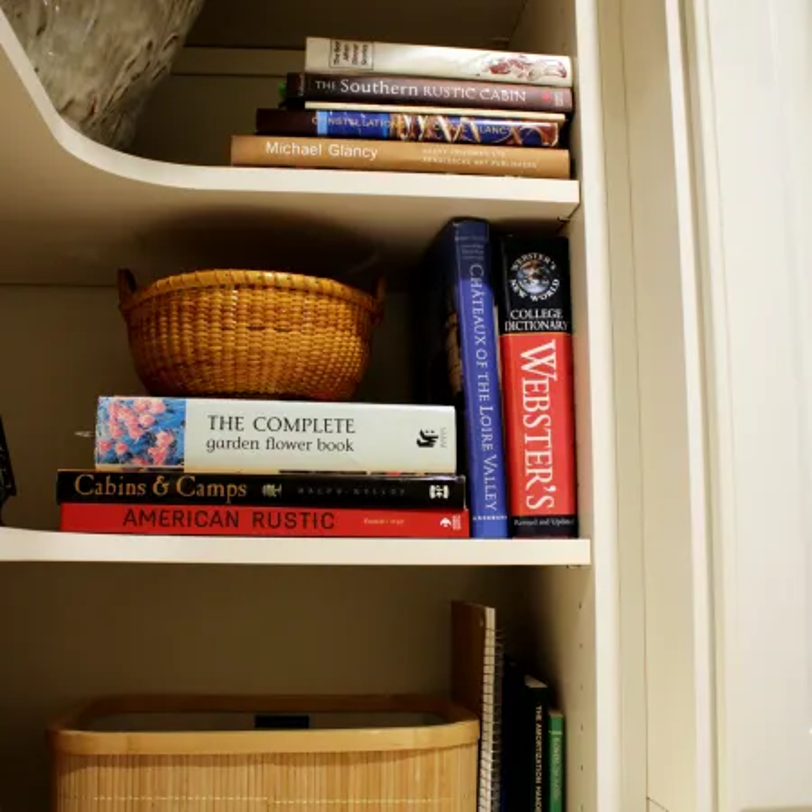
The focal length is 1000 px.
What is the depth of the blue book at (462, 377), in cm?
91.6
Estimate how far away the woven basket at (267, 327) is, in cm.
91.0
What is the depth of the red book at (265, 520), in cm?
86.0
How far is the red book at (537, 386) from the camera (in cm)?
91.2
